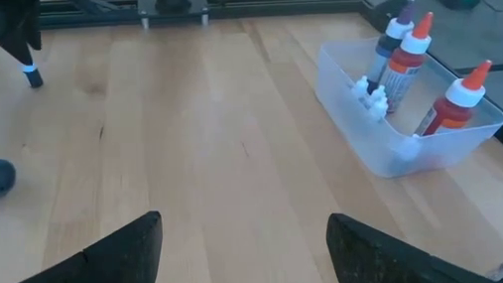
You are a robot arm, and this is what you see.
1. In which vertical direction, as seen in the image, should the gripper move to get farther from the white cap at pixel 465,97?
down
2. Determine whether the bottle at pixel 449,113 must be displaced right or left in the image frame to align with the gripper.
left
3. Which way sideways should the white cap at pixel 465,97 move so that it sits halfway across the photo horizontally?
left
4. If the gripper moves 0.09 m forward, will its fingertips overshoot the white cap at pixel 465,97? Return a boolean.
false
